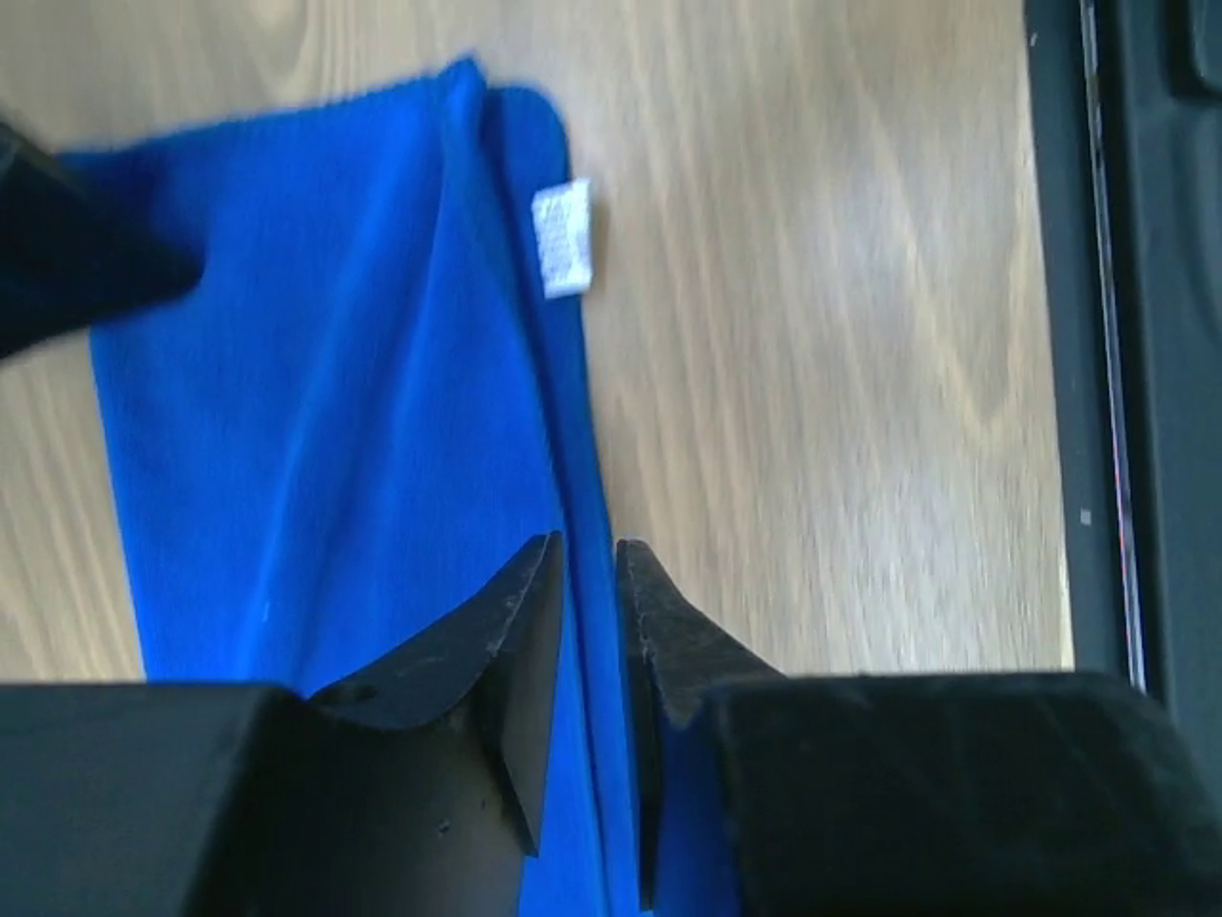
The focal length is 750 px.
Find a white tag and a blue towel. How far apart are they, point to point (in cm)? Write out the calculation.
White tag: pixel (558, 209), depth ≈ 19.4 cm
Blue towel: pixel (346, 428), depth ≈ 20.7 cm
Offset in the image plane ≈ 8.2 cm
Depth offset = 20.7 - 19.4 = 1.3 cm
Straight-line distance = √(offset in the image plane² + depth offset²) = √(8.2² + 1.3²) = 8.3 cm
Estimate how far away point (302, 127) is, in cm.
20.1
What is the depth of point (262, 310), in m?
0.207
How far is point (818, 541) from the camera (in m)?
0.202
